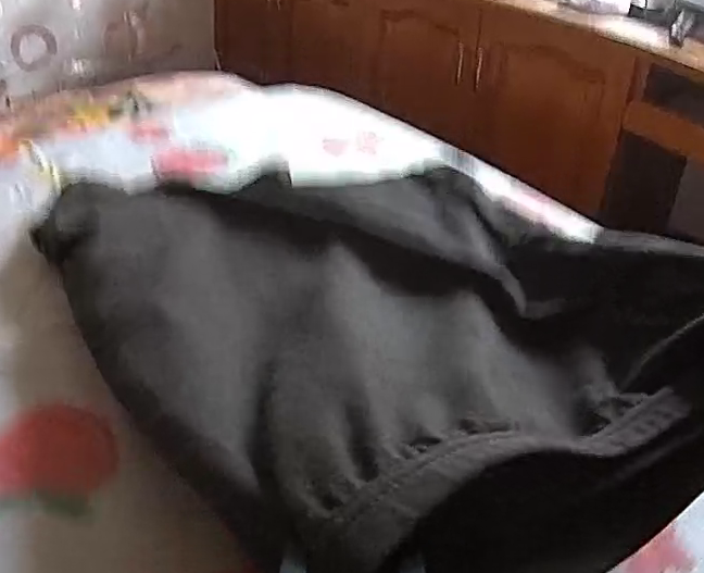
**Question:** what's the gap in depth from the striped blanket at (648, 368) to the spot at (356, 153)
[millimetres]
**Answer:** Not in this picture.

**Question:** Checking: how far is the spot at (379, 157) from the spot at (640, 425)? [millimetres]
**Answer:** ~291 mm.

**Question:** Kindly provide the distance between the spot at (228, 311) and the spot at (440, 311). [millimetres]
**Answer:** ~76 mm.

